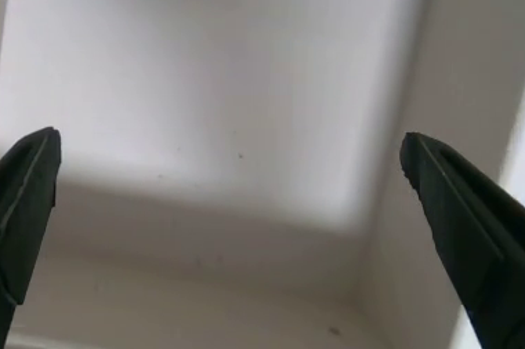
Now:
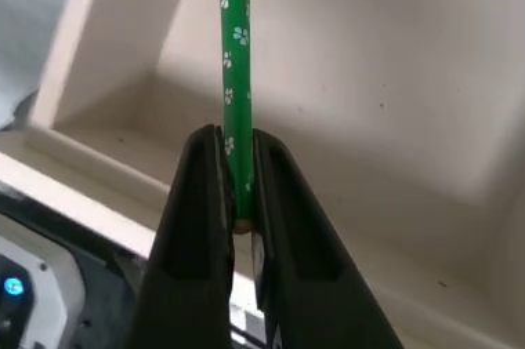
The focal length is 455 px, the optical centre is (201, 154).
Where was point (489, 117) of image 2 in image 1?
[343, 149]
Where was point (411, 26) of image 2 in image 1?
[252, 71]
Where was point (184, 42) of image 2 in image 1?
[8, 124]
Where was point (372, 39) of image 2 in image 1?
[216, 90]
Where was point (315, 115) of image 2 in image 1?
[176, 178]
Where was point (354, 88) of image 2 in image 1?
[210, 143]
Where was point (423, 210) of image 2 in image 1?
[302, 249]
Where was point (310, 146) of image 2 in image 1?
[178, 211]
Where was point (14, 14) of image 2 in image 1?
out of view
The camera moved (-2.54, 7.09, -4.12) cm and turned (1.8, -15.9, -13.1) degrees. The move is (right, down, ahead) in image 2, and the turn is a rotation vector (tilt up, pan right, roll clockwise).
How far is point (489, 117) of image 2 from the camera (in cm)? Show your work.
Same point in image 1: (343, 149)
Lens distortion: small
Corrected for the turn = (343, 149) rotated by (-1.8, 15.9, 13.1) degrees = (493, 216)
Parallax in y = 216 - 117 = 99 px
Pixels from centre = 216 - 154 = 62 px
Depth = (focal length × move down - pixels from centre × move ahead) / parallax = (455 × 7.09 - 62 × (-4.12)) / 99 = (3225.95 - (-255.44)) / 99 = 3481.39 / 99 = 35.2 cm
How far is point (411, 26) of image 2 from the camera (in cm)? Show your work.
Same point in image 1: (252, 71)
Lens distortion: small
Corrected for the turn = (252, 71) rotated by (-1.8, 15.9, 13.1) degrees = (404, 110)
Parallax in y = 110 - 26 = 84 px
Pixels from centre = 110 - 154 = -44 px
Depth = (focal length × move down - pixels from centre × move ahead) / parallax = (455 × 7.09 - (-44) × (-4.12)) / 84 = (3225.95 - 181.28) / 84 = 3044.67 / 84 = 36.2 cm
